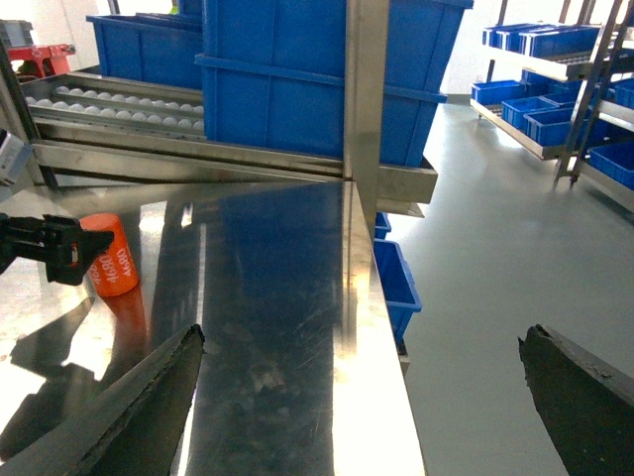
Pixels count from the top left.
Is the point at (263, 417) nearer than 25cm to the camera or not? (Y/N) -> N
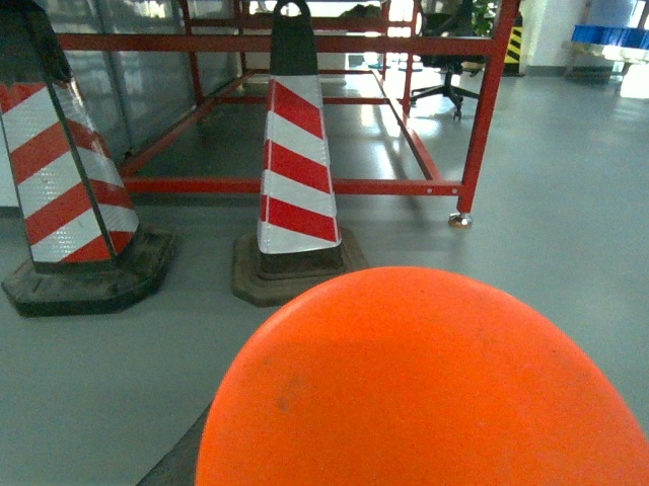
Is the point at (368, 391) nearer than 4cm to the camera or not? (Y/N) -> N
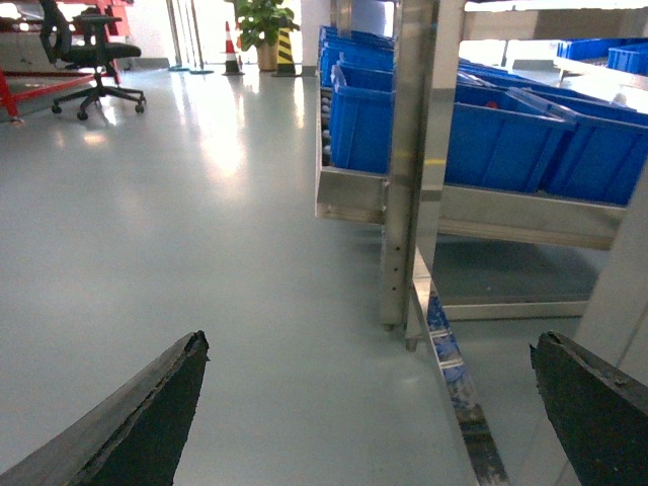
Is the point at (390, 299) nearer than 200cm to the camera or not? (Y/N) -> Y
